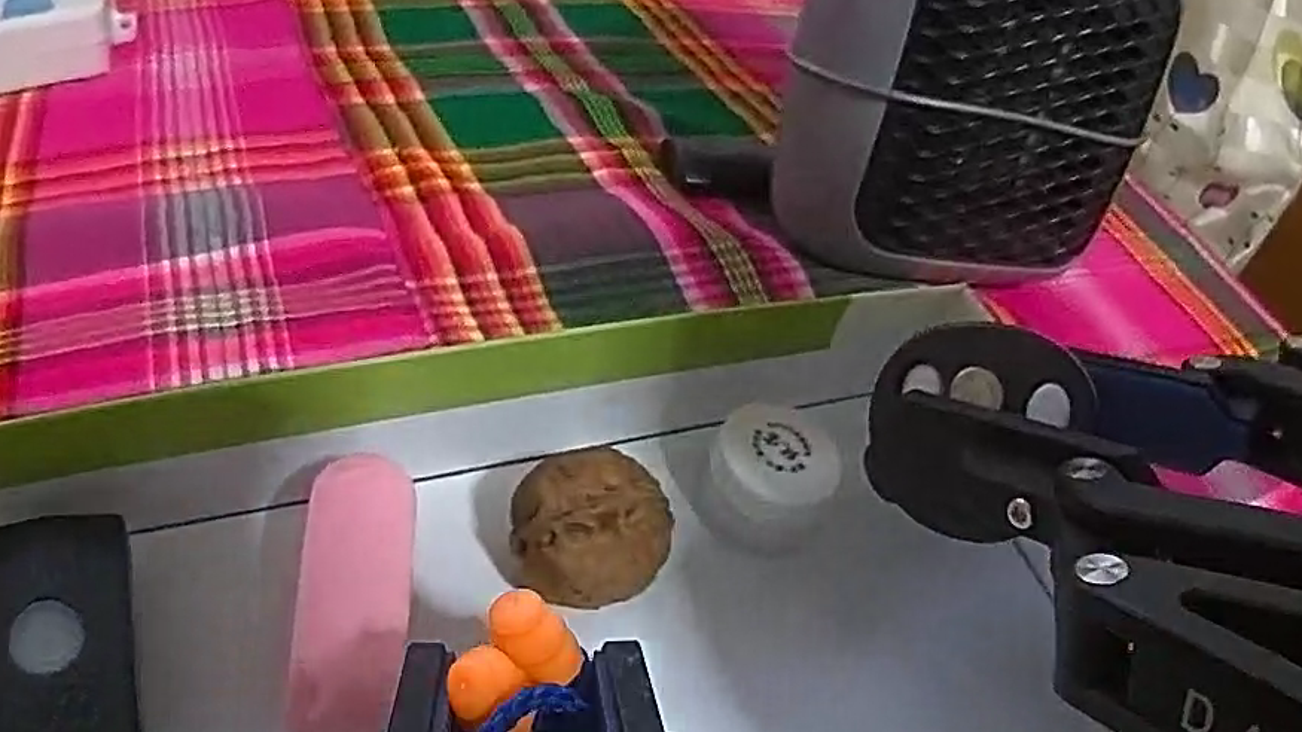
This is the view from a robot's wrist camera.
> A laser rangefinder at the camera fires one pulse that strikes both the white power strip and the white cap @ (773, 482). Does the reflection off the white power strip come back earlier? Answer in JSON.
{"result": "no"}
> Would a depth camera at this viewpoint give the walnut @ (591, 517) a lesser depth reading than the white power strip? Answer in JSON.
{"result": "yes"}
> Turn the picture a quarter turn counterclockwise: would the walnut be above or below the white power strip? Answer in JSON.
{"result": "above"}
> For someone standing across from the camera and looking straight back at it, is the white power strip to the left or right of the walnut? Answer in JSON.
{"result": "right"}
